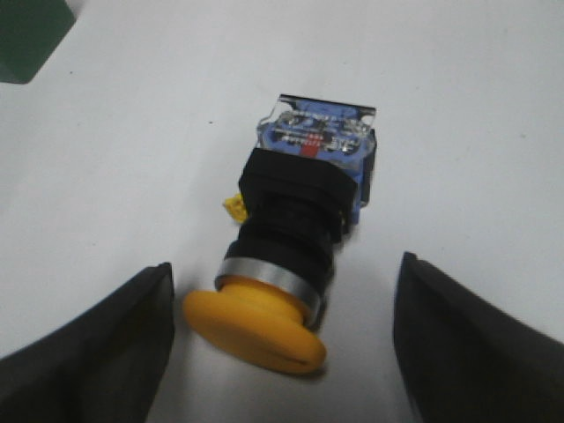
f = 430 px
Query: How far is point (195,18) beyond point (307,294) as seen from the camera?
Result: 115 mm.
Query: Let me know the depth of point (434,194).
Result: 149 mm.
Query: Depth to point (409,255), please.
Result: 120 mm.
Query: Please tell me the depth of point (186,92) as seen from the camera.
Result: 195 mm.
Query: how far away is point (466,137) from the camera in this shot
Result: 159 mm.
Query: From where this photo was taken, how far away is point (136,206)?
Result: 163 mm.
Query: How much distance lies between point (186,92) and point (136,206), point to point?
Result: 60 mm.
